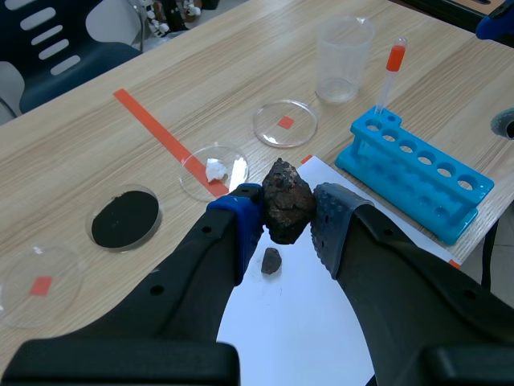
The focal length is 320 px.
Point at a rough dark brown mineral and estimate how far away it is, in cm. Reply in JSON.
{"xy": [290, 203], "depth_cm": 14.2}
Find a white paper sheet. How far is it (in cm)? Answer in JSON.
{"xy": [290, 322], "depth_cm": 30.6}
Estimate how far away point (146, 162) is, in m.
0.428
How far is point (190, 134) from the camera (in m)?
0.452
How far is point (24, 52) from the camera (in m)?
0.929
